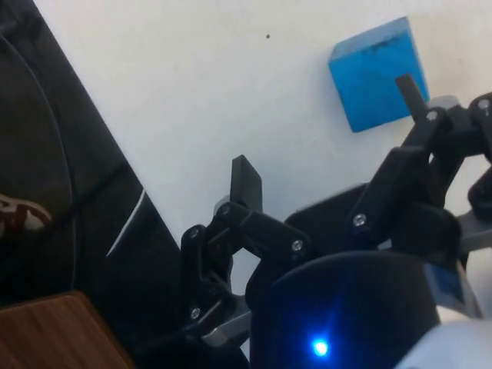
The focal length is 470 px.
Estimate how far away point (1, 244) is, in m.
1.569
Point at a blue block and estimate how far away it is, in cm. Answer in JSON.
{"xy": [366, 61], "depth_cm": 28.0}
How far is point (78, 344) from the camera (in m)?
0.642
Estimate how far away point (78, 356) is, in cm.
65.5
